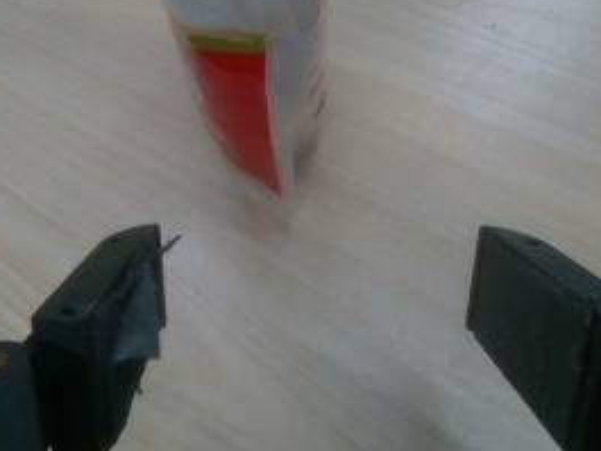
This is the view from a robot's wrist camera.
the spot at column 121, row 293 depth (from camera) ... 0.07 m.
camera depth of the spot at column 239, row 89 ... 0.12 m.
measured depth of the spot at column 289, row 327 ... 0.14 m.
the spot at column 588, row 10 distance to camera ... 0.22 m.
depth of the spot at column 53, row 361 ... 0.06 m.
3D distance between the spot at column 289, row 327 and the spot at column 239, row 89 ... 0.07 m.
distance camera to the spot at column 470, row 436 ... 0.13 m.
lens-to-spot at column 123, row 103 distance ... 0.19 m.
